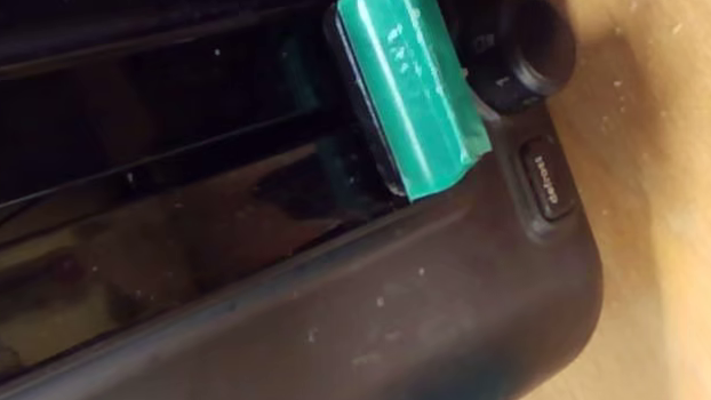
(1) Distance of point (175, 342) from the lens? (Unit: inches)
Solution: 7.7 inches
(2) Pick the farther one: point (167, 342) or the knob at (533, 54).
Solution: The knob at (533, 54)
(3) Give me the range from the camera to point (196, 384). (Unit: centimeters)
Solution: 19.8 centimeters
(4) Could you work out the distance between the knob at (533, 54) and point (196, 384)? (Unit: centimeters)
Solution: 14.3 centimeters
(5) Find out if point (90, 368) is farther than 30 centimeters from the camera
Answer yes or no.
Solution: No
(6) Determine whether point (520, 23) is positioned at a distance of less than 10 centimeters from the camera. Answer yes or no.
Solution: No
